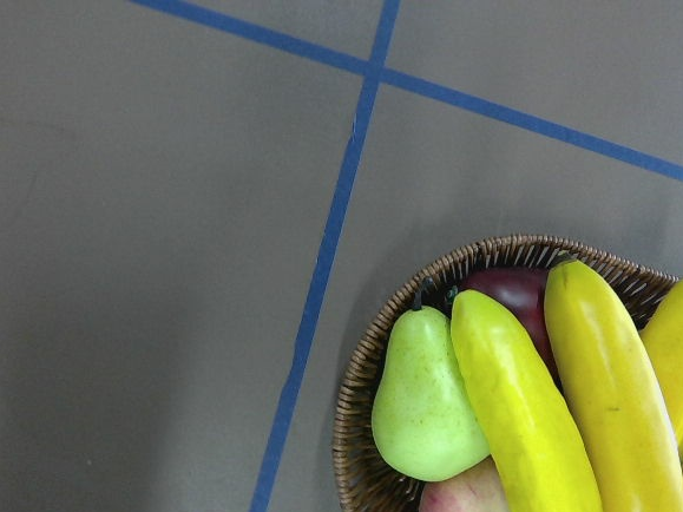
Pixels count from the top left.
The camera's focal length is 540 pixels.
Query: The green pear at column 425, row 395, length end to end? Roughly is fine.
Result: 3 inches
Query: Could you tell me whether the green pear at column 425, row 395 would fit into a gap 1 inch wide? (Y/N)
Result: N
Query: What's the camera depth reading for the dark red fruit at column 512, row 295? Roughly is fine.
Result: 12 inches
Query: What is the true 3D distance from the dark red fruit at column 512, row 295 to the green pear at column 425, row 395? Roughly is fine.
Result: 3 inches
